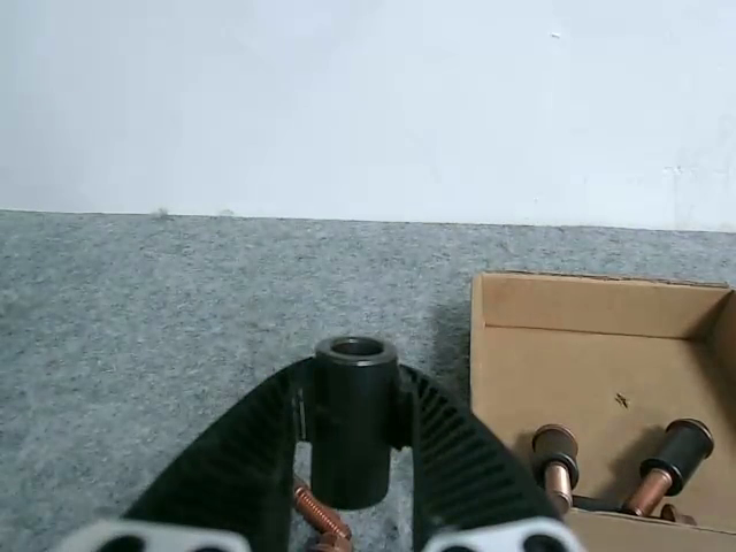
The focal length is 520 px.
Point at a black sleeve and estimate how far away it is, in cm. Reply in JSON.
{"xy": [353, 442], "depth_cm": 11.9}
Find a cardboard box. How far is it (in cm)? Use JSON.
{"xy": [598, 312], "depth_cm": 31.8}
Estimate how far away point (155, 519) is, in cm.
7.3
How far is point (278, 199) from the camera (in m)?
0.47
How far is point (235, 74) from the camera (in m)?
0.41
